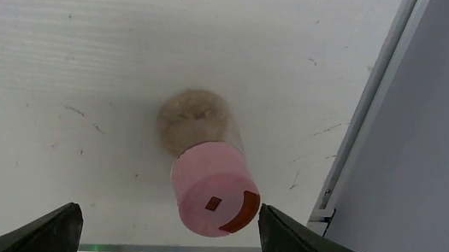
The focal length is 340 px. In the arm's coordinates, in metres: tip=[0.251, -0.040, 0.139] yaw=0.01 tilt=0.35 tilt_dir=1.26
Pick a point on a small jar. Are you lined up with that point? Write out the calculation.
Small jar: at (216, 193)
Where the gripper would land: (157, 103)
Offset right in the image ≈ 0.028 m
Offset up in the image ≈ -0.013 m
Image right, in the arm's axes = (cos(yaw), sin(yaw)) = (cos(0.01), sin(0.01)) = (1.000, 0.010)
Image up, in the arm's axes = (-sin(yaw), cos(yaw)) = (-0.010, 1.000)
Move = offset right × image right + offset up × image up = 0.028 × (1.000, 0.010) + (-0.013) × (-0.010, 1.000) = (0.028, -0.013) m
Target = tip + move = (0.251, -0.040) + (0.028, -0.013) = (0.279, -0.053) m
Distance to move = √(0.028² + (-0.013)²) = 0.031 m
Lined up (within 0.02 m)? 0.031 ≥ 0.02, so no
